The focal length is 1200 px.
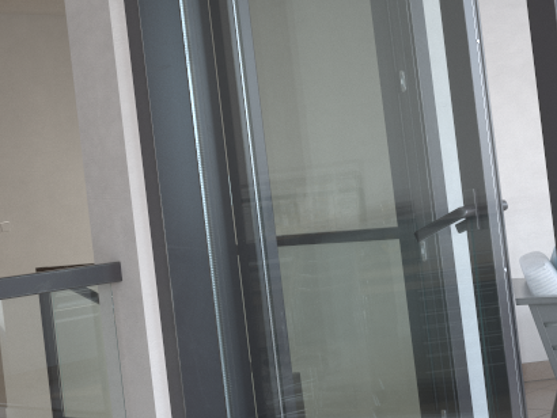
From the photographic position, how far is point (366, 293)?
2.63 metres

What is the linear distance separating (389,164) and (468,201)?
0.23 metres

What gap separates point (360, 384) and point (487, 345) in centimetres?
39

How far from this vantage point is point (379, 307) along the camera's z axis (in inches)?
103

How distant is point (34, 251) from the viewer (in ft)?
27.2

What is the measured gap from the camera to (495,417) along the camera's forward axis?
2.38 m

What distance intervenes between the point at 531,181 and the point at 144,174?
111 cm

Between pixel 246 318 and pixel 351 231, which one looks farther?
pixel 246 318

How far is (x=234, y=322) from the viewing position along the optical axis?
3.00m

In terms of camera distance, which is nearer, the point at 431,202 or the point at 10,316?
the point at 431,202

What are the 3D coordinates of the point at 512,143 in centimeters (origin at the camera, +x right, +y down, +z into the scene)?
(45, -13, 228)

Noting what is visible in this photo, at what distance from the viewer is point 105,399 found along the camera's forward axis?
302 cm

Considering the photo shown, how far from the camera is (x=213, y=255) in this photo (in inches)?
120

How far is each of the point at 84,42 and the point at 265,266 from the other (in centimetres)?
75

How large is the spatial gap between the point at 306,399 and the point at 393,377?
300mm

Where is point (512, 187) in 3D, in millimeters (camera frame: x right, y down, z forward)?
(452, -40, 2296)

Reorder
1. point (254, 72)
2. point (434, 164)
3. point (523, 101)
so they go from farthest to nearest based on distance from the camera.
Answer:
point (254, 72) → point (434, 164) → point (523, 101)

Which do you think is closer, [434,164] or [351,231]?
[434,164]

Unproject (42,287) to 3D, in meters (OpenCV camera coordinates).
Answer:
(-0.55, 0.18, 2.91)

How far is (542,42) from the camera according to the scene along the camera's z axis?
2.06m

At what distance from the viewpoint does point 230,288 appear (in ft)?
9.84

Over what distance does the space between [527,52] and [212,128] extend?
3.26 ft

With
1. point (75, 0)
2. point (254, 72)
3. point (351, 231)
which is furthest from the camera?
point (75, 0)
